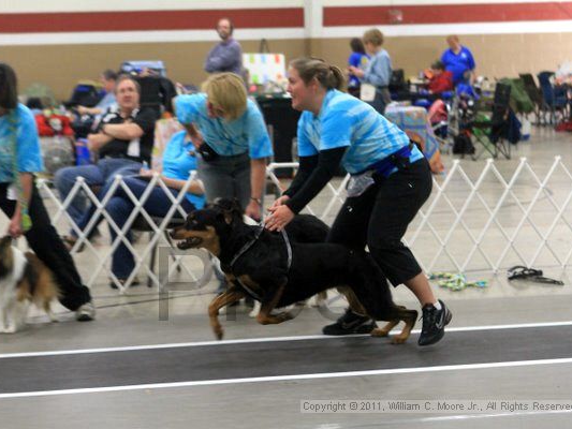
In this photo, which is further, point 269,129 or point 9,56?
point 9,56

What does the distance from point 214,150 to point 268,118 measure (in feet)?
31.4

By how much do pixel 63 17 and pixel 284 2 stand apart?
3.82 metres

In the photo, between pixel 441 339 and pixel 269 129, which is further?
pixel 269 129

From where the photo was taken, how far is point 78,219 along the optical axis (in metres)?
12.0

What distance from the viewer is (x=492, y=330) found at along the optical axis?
30.0 ft

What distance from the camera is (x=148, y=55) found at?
1171 inches

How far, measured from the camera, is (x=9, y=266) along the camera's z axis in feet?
29.8

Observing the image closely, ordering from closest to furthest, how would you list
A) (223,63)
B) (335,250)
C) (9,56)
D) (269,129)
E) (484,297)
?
1. (335,250)
2. (484,297)
3. (269,129)
4. (223,63)
5. (9,56)

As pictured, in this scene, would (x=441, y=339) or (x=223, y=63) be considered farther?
(x=223, y=63)

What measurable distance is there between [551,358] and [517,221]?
20.6ft

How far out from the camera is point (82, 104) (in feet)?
75.8

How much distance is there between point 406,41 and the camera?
1242 inches

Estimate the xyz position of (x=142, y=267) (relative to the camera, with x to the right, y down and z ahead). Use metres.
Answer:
(-0.96, 0.35, 12.02)

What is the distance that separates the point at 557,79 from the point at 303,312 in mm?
19167

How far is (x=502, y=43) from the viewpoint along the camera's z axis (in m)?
32.7

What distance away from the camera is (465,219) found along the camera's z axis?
14777 millimetres

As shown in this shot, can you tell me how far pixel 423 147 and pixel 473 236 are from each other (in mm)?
5592

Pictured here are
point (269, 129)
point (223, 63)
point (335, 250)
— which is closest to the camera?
point (335, 250)

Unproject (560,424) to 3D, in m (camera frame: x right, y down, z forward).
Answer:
(1.03, 0.78, 6.73)

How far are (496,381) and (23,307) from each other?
2.79 m

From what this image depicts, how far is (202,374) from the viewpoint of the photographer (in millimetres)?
7945

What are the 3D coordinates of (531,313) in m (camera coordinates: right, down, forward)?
(1.33, 0.54, 9.78)
